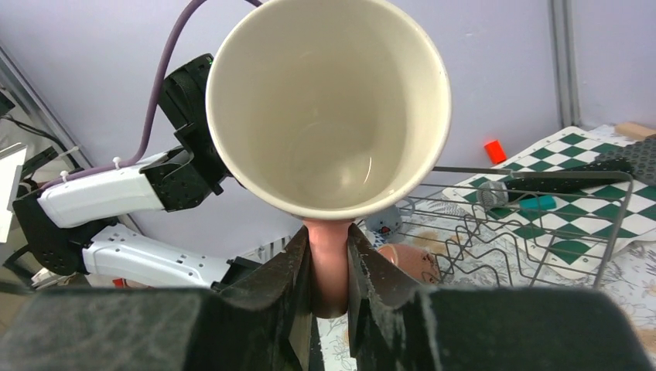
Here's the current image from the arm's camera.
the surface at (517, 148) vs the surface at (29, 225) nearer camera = the surface at (29, 225)
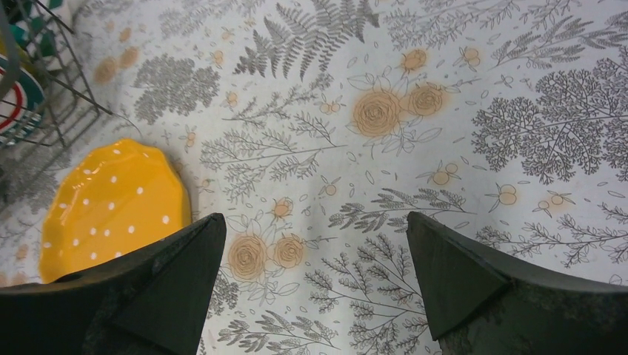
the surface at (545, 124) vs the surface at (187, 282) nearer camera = the surface at (187, 282)
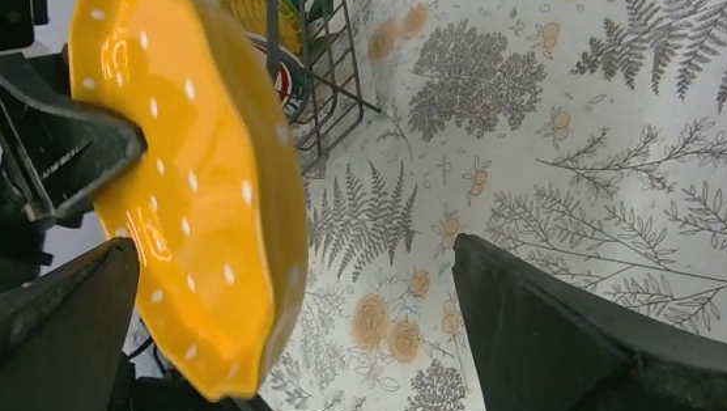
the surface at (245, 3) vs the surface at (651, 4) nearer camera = the surface at (651, 4)
